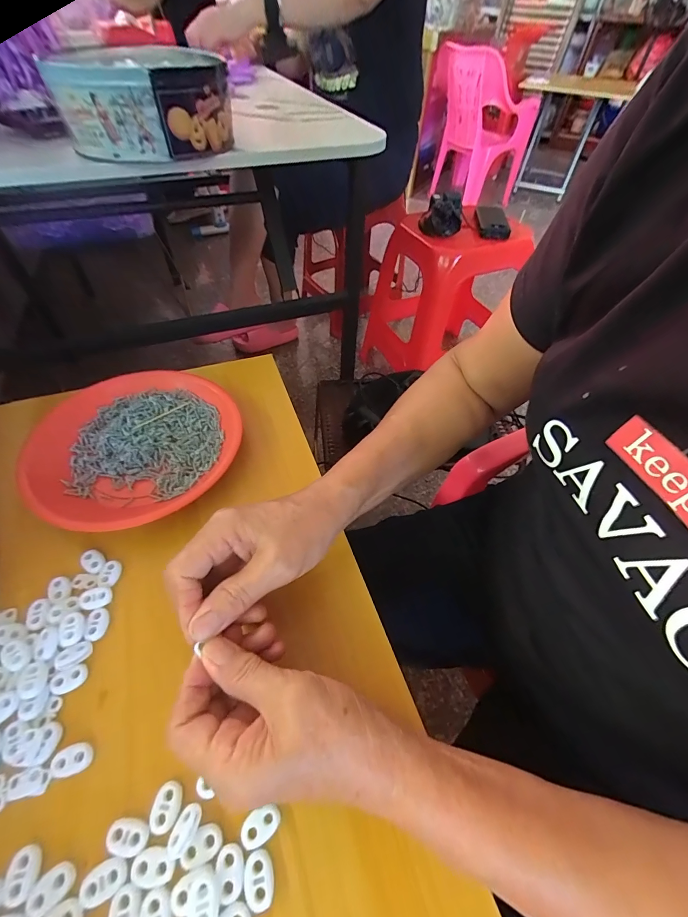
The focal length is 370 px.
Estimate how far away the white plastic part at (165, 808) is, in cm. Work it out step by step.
Edge pixels: (175, 781), (156, 836)
Real span ≈ 3.4 cm
Span in the image = √((175 − 156)² + (836 − 781)²) = 58 px
Distance from the camera = focal length × real span / span in the image = 370 × 3.4 / 58 = 21.7 cm
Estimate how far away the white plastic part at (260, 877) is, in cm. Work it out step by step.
Edge pixels: (258, 849), (258, 914)
Real span ≈ 3.5 cm
Span in the image = 914 − 849 = 65 px
Distance from the camera = focal length × real span / span in the image = 370 × 3.5 / 65 = 19.9 cm
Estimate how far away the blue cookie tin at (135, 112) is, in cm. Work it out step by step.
Edge pixels: (56, 107), (230, 99)
Real span ≈ 21.7 cm
Span in the image = √((230 − 56)² + (107 − 99)²) = 174 px
Distance from the camera = focal length × real span / span in the image = 370 × 21.7 / 174 = 46.1 cm
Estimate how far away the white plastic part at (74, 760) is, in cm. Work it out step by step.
Edge pixels: (49, 772), (93, 750)
Real span ≈ 3.0 cm
Span in the image = √((93 − 49)² + (772 − 750)²) = 49 px
Distance from the camera = focal length × real span / span in the image = 370 × 3.0 / 49 = 22.7 cm
